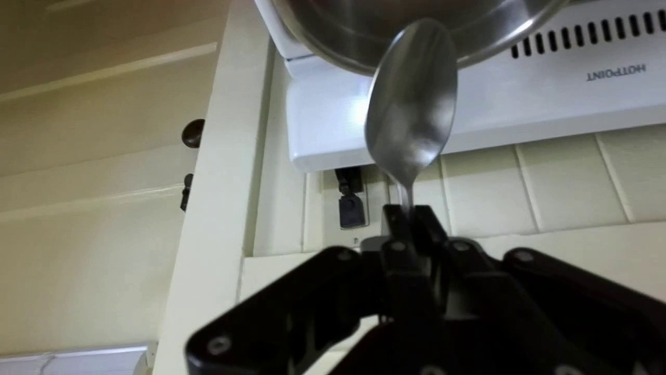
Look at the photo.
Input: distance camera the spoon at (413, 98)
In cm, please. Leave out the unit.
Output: 17.3
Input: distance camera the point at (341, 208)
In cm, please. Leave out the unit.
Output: 42.4
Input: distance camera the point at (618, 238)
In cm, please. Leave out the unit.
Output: 35.2
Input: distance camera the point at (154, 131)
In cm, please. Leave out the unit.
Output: 77.2
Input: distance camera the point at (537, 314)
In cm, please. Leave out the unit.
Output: 8.8
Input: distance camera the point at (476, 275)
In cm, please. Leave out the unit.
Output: 10.3
